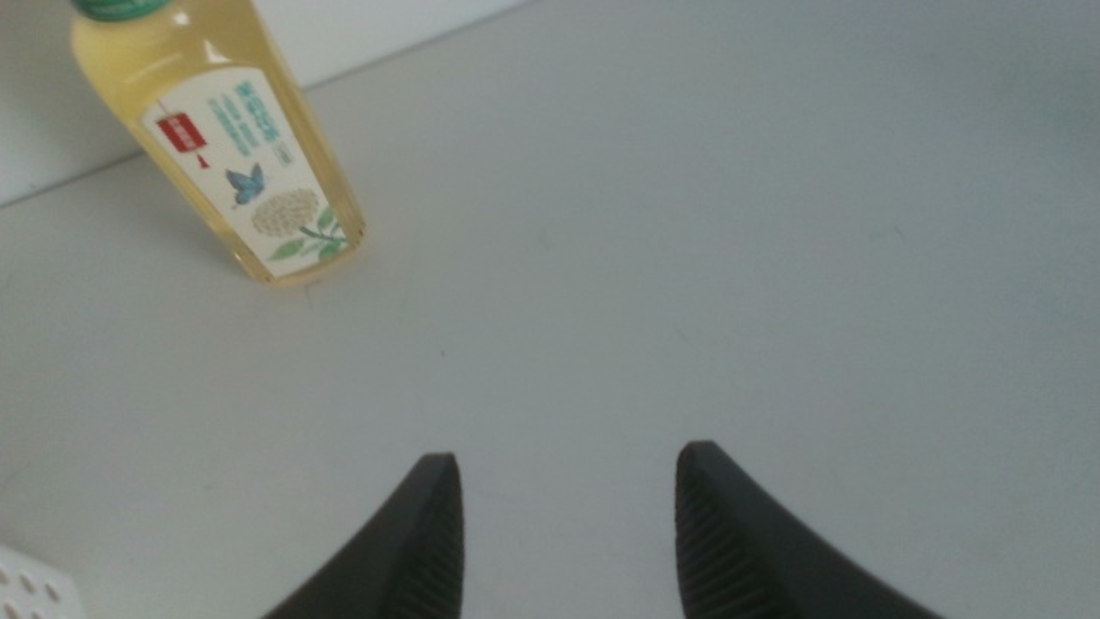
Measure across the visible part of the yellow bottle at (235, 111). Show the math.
True size ≈ 6.2 cm
Endpoints: (157, 164), (288, 76)
Apparent size = √((288 - 157)² + (164 - 76)²) = 158 px
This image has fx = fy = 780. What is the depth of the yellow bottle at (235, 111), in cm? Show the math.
Distance from the camera = focal length · true size / apparent size = 780 · 6.2 / 158 = 30.6 cm
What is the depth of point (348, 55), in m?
0.435
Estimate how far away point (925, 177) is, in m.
0.388
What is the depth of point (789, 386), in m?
0.338
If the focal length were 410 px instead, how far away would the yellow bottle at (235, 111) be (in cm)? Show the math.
Distance from the camera = focal length · true size / apparent size = 410 · 6.2 / 158 = 16.1 cm
